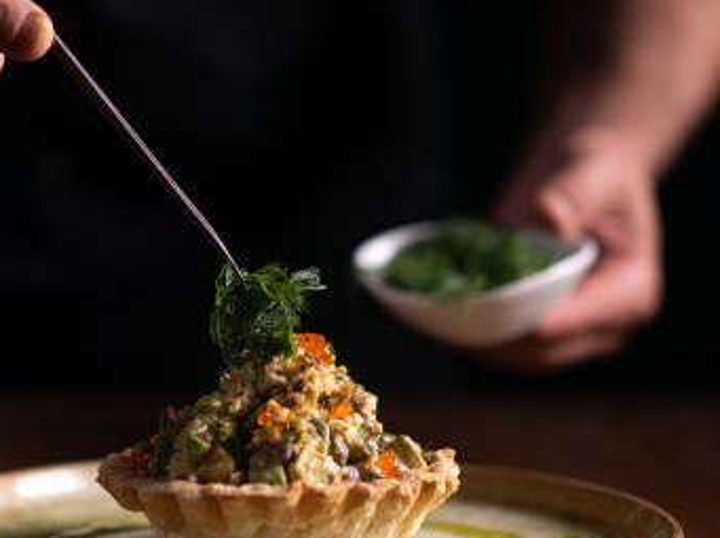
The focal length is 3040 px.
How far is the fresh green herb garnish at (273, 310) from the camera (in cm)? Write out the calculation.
Edges: (215, 287), (323, 287)
Real size ≈ 3.4 cm
Size in the image = 323 − 215 = 108 px
Depth = focal length × real size ÷ size in the image = 3040 × 3.4 ÷ 108 = 95.7 cm
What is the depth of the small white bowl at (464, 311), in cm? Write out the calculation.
Edges: (352, 257), (585, 277)
Real size ≈ 8.9 cm
Size in the image = √((585 − 352)² + (277 − 257)²) = 234 px
Depth = focal length × real size ÷ size in the image = 3040 × 8.9 ÷ 234 = 115.6 cm
